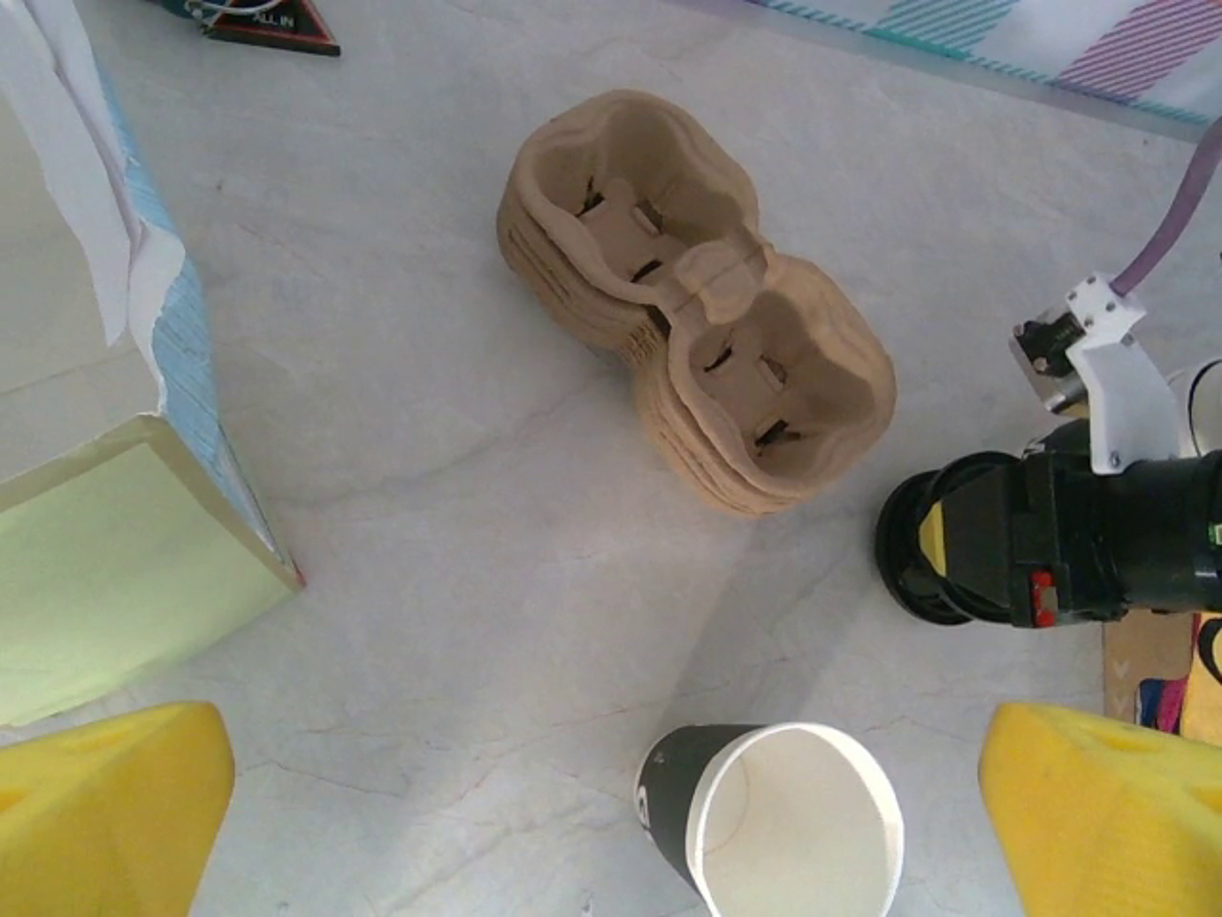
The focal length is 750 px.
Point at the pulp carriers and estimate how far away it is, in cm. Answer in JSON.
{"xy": [697, 295], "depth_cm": 34.0}
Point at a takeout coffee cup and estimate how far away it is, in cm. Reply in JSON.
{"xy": [793, 831], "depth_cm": 35.0}
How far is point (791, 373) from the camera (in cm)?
38.8
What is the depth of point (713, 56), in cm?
49.8
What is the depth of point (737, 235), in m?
0.361
